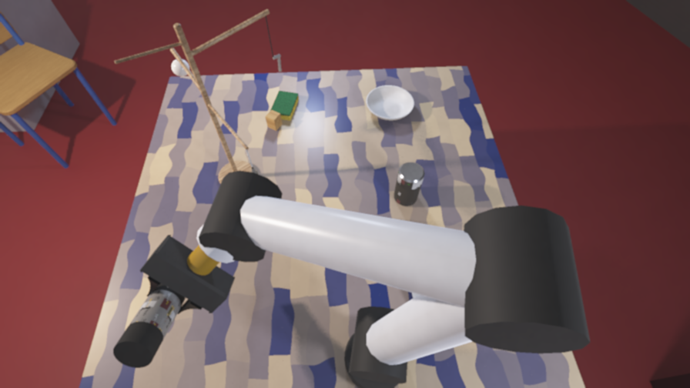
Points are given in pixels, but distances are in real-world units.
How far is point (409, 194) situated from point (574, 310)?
0.682 meters

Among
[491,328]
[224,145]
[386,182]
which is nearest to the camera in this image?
[491,328]

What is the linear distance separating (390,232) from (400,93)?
928 mm

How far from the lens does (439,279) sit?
1.239 feet

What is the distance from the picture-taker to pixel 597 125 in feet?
7.881

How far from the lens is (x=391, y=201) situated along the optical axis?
1051mm

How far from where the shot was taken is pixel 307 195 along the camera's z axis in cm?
106.0

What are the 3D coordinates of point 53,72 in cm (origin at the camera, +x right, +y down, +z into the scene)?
(-152.7, -63.6, 196.9)

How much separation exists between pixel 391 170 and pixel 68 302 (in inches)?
66.29

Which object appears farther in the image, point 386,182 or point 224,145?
point 386,182

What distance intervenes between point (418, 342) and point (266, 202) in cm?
28.6

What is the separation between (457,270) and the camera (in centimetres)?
36.6

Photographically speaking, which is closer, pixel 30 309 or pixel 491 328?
pixel 491 328

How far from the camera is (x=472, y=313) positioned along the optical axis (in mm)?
340

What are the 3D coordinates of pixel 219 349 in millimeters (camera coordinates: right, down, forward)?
(-280, 346, 837)

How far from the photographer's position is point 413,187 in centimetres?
96.0

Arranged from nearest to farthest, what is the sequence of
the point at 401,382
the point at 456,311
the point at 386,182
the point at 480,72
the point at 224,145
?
the point at 456,311 → the point at 401,382 → the point at 224,145 → the point at 386,182 → the point at 480,72

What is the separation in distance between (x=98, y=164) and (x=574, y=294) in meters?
2.529

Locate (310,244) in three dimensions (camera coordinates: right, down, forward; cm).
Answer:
(-4.3, 6.4, 47.5)

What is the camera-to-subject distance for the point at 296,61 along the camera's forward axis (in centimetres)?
273.8

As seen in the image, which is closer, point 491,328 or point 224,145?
point 491,328

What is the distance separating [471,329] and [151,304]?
1.785ft

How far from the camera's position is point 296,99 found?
1237mm
